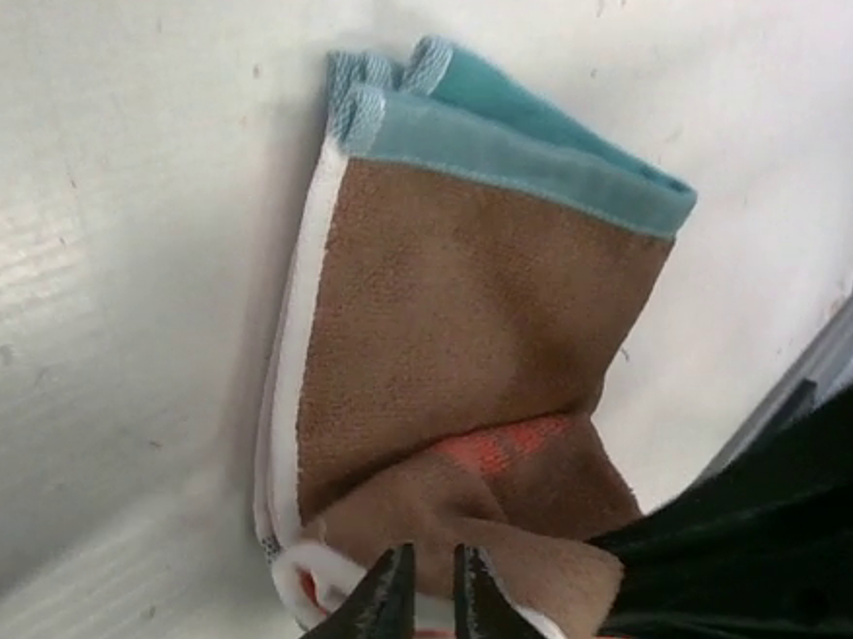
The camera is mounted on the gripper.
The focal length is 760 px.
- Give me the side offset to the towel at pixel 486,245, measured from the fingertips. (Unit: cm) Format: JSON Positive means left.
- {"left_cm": -1.1}
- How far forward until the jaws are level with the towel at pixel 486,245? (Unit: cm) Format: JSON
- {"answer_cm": 9.0}
